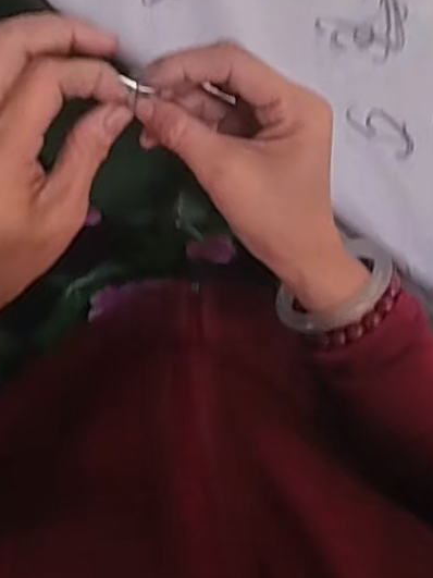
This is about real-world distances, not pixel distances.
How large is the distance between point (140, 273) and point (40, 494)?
22.5 cm

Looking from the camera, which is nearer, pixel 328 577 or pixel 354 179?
pixel 328 577

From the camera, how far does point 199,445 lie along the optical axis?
33.8 centimetres

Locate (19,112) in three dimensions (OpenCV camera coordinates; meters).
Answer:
(-0.077, -0.069, 0.279)

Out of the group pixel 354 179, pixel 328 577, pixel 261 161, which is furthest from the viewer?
pixel 354 179

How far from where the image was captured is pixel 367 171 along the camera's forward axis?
0.502 metres

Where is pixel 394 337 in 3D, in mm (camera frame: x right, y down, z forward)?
(89, 23, 366)

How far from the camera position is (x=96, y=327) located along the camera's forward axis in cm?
55.3

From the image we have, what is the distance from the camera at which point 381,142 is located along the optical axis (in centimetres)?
49.7

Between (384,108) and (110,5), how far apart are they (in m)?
0.203

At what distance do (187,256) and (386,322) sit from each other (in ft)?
0.922

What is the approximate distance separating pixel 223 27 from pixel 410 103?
143 mm

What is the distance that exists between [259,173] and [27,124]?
99 millimetres

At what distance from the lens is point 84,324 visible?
0.561 metres

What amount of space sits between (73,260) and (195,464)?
0.323 m

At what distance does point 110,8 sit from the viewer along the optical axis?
1.530 feet

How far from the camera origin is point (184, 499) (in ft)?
1.071

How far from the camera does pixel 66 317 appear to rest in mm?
574

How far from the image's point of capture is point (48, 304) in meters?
0.589

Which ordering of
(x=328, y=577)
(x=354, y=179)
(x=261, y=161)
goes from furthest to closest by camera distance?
(x=354, y=179), (x=261, y=161), (x=328, y=577)

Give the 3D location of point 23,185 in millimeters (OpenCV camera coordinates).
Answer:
(-77, -42, 290)

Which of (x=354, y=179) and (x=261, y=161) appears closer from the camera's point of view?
(x=261, y=161)
